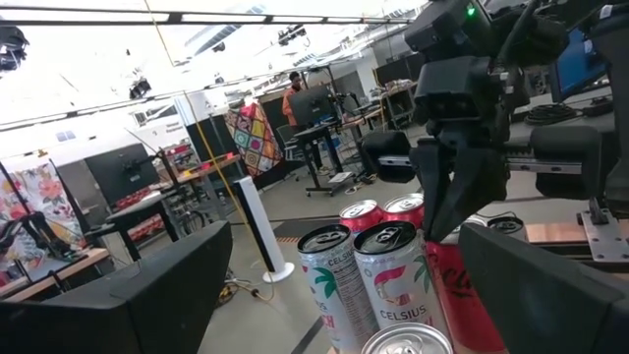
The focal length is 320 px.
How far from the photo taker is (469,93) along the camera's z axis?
0.236 meters

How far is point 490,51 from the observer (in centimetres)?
29.2

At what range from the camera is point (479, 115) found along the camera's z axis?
25.7cm

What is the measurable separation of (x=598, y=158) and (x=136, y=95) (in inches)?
208.82

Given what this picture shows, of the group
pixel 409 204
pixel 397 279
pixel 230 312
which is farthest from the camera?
pixel 230 312

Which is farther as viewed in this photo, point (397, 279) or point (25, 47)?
point (25, 47)

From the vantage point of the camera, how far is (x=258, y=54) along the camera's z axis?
538.9 centimetres

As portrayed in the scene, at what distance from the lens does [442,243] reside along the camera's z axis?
28.9 centimetres

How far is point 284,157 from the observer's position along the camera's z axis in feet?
19.576

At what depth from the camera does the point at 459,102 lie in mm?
250

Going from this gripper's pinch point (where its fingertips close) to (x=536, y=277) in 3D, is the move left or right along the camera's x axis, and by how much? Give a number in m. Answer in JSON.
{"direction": "right", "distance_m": 0.041}

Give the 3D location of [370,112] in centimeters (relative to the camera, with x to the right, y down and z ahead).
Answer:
(85.1, -108.9, 514.8)

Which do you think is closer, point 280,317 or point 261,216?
point 280,317

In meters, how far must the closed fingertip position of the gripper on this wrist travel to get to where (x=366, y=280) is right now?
0.159

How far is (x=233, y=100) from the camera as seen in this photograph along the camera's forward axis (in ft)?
18.523

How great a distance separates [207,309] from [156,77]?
5440 mm

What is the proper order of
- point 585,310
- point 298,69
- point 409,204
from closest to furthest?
point 585,310 < point 409,204 < point 298,69

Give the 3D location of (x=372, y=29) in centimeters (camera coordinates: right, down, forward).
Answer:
(97.3, -264.2, 554.8)

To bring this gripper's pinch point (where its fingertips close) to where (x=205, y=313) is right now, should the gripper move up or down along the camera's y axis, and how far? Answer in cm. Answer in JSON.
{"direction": "down", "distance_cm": 1.8}

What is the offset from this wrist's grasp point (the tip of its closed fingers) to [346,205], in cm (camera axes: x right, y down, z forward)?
(33.7, 27.9, 370.3)

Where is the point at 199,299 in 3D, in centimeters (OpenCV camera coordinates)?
(-3.1, 3.2, 8.4)

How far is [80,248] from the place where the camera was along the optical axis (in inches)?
99.26

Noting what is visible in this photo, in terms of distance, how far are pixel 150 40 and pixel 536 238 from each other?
17.171ft

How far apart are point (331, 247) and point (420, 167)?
10.6 centimetres

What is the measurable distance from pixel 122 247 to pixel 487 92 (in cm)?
371.5

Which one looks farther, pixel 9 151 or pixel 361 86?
pixel 361 86

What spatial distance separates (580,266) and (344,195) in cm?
410.2
